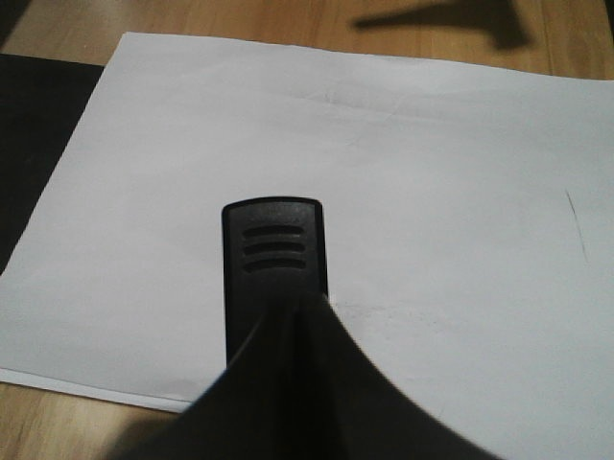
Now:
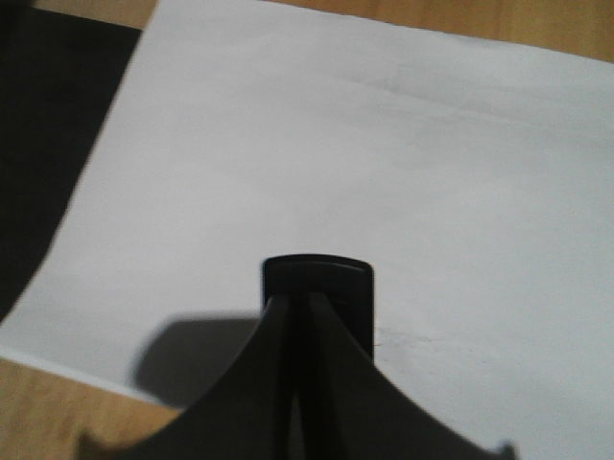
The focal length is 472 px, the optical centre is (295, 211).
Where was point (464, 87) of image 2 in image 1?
[395, 96]
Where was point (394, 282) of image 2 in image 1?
[347, 261]
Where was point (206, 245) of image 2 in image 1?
[167, 245]
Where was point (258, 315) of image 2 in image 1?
[220, 304]
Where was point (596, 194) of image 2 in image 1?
[517, 172]
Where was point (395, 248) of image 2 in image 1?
[345, 232]
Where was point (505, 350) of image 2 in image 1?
[453, 311]
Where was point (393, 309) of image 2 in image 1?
[348, 285]
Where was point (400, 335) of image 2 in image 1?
[356, 308]
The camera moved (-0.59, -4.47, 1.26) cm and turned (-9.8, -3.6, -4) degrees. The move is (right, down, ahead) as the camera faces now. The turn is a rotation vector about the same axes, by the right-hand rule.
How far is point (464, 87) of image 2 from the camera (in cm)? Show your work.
In image 1: (395, 96)
Lens distortion: small
Corrected for the turn = (395, 96) rotated by (9.8, 3.6, 4) degrees = (445, 12)
Disparity in y = 12 - 87 = -75 px
Pixels from centre = 12 - 211 = -199 px
Depth = (focal length × move down - pixels from centre × move ahead) / disparity = (472 × (-4.47) - (-199) × 1.26) / (-75) = (-2109.84 - (-250.74)) / (-75) = -1859.1 / (-75) = 24.8 cm
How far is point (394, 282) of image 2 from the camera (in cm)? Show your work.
In image 1: (347, 261)
Lens distortion: small
Corrected for the turn = (347, 261) rotated by (9.8, 3.6, 4) degrees = (376, 185)
Disparity in y = 185 - 282 = -97 px
Pixels from centre = 185 - 211 = -26 px
Depth = (focal length × move down - pixels from centre × move ahead) / disparity = (472 × (-4.47) - (-26) × 1.26) / (-97) = (-2109.84 - (-32.76)) / (-97) = -2077.08 / (-97) = 21.4 cm
